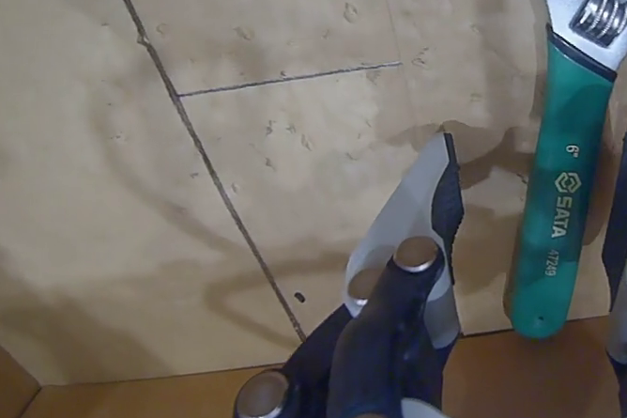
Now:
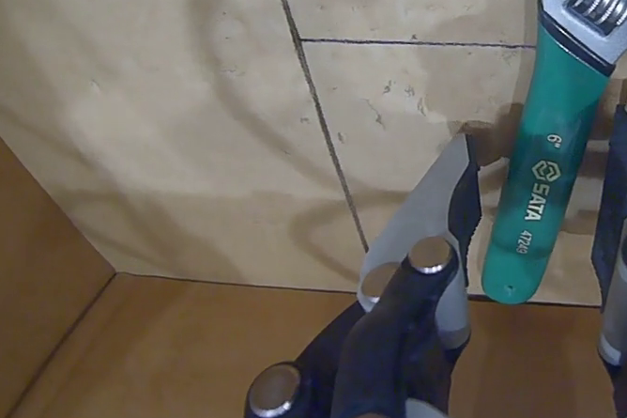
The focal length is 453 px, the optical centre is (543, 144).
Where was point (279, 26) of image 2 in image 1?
[155, 85]
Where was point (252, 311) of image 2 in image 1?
[179, 400]
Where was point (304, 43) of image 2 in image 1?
[182, 98]
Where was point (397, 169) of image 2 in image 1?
[296, 211]
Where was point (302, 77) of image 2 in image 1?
[186, 132]
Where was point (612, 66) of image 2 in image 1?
moved
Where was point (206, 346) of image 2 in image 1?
out of view
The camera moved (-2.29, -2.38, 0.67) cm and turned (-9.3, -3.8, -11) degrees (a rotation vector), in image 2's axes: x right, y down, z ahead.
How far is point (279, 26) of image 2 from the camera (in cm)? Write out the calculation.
In image 1: (155, 85)
Lens distortion: too large to triangulate
Depth ≈ 10.9 cm
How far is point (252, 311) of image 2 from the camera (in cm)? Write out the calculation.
In image 1: (179, 400)
Lens distortion: too large to triangulate
Depth ≈ 17.3 cm
